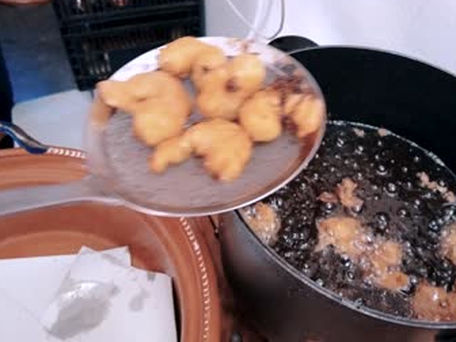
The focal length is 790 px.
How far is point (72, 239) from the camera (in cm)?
64.0
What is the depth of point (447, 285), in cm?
58.6
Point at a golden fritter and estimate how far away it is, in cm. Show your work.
Pixel: (209, 147)
Edge pixels: (154, 152), (251, 147)
Span in the image = √((251 - 154)² + (152 - 147)²) = 97 px
Actual span ≈ 6.5 cm
Depth = focal length × actual span / span in the image = 790 × 6.5 / 97 = 52.9 cm
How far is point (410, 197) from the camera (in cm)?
63.4
